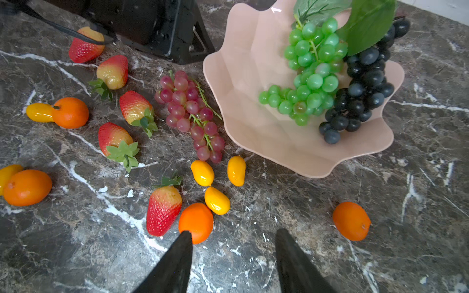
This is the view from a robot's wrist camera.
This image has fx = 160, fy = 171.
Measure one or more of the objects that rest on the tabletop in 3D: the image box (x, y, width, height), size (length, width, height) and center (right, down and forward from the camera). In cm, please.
- red strawberry: [146, 186, 36, 51]; [5.7, 3.7, 3.2]; [-8.8, 7.8, 21.5] cm
- orange fruit: [332, 202, 39, 39]; [4.2, 3.7, 3.2]; [14.9, 9.1, 21.9] cm
- red strawberry: [98, 122, 41, 51]; [6.6, 3.7, 3.4]; [-15.9, -0.1, 23.1] cm
- red strawberry: [119, 91, 39, 46]; [6.2, 3.8, 3.4]; [-13.8, -4.5, 24.2] cm
- orange fruit: [52, 97, 37, 32]; [4.1, 3.3, 3.4]; [-23.5, -4.4, 23.9] cm

